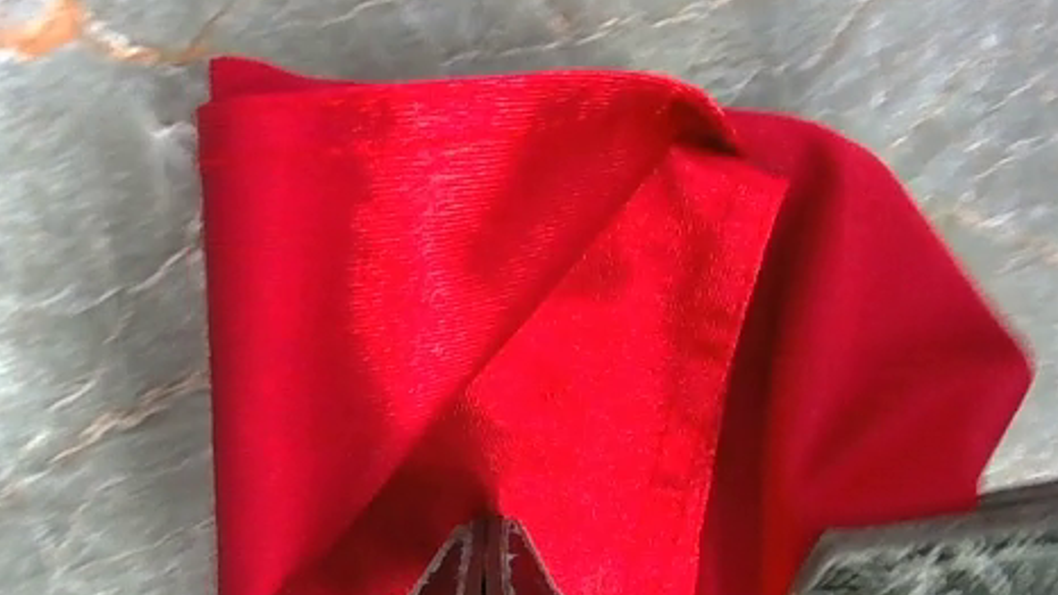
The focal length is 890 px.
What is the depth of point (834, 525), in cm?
13.3
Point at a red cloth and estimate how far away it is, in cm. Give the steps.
Position in the image: (630, 316)
Edge pixels: (214, 376), (1015, 405)
Apparent span = sqrt((1015 - 214)^2 + (405 - 376)^2) = 802 px
Actual span: about 12.2 cm
Depth = focal length * actual span / apparent span = 890 * 12.2 / 802 = 13.5 cm
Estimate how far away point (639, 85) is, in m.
0.129
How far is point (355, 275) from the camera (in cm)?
12.2
